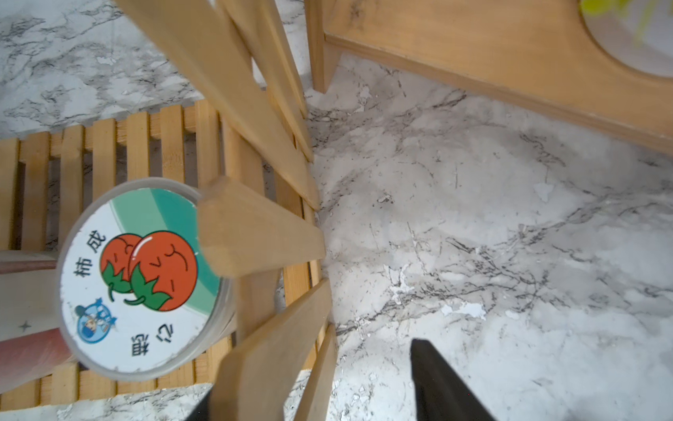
How far is the spot at pixel [604, 228] from me, looking through this camera in cm? Reply in plain English.
Answer: The range from the camera to the spot at pixel [604, 228] is 21.3 centimetres.
Camera distance of the spot at pixel [415, 159] in cm? Reply in plain English.
Answer: Along the camera's viewing axis, the spot at pixel [415, 159] is 22.9 centimetres out.
The spot at pixel [362, 298] — depth in cm? Reply in plain English.
Answer: In camera coordinates, the spot at pixel [362, 298] has a depth of 21.6 centimetres.
From where this photo was taken, how far away is the spot at pixel [58, 179] in cm? Reply in plain English.
Answer: In camera coordinates, the spot at pixel [58, 179] has a depth of 23.7 centimetres.
Straight-line distance, the spot at pixel [638, 136] to the spot at pixel [604, 228] in cm? Reply in plain English.
Answer: The vector from the spot at pixel [638, 136] to the spot at pixel [604, 228] has a length of 9.0 centimetres.
